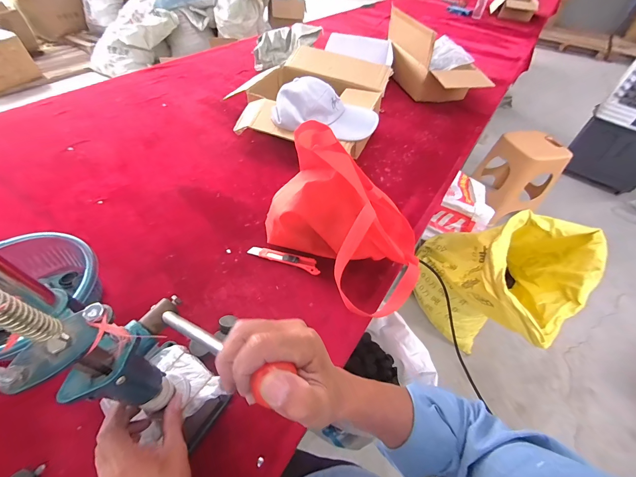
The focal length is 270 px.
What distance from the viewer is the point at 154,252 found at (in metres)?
0.58

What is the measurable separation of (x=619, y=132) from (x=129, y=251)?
8.947 feet

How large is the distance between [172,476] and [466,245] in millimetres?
1017

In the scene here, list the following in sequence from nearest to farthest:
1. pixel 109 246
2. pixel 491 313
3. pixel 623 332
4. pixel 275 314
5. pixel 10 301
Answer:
pixel 10 301 < pixel 275 314 < pixel 109 246 < pixel 491 313 < pixel 623 332

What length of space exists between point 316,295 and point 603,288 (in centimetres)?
171.9

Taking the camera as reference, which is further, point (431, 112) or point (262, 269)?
point (431, 112)

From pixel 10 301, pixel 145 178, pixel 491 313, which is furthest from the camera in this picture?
pixel 491 313

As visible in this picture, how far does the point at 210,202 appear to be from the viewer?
2.266 feet

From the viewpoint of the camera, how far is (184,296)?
51.8 centimetres

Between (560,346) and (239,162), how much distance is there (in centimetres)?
151.5

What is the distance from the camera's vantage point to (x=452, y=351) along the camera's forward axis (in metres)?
1.19

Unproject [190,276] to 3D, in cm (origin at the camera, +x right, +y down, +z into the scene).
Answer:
(-25.8, 7.6, 55.0)

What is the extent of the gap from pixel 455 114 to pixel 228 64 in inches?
38.70

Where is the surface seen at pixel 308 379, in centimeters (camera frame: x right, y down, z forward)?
(-0.8, 11.0, 21.5)

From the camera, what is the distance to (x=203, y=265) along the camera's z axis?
1.874ft

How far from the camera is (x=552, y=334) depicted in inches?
28.46

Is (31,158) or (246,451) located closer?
(246,451)

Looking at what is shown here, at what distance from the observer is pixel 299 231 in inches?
21.83

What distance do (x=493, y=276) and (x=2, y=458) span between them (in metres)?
1.01

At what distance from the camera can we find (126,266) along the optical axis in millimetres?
547

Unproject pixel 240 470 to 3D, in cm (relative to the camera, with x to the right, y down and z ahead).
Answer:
(-10.5, 31.5, 37.1)

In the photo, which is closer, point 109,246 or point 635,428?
point 109,246

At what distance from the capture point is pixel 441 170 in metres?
0.85
